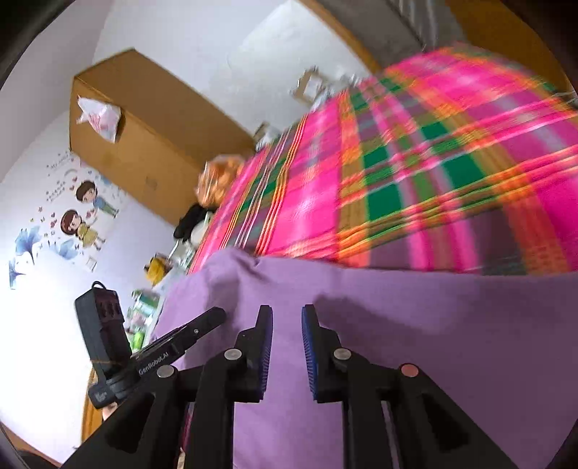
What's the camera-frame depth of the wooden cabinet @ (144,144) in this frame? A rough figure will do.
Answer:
0.99 m.
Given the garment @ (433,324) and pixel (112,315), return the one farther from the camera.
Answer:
Pixel (112,315).
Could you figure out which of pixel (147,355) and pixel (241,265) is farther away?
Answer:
Pixel (241,265).
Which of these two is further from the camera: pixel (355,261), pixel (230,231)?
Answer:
Pixel (230,231).
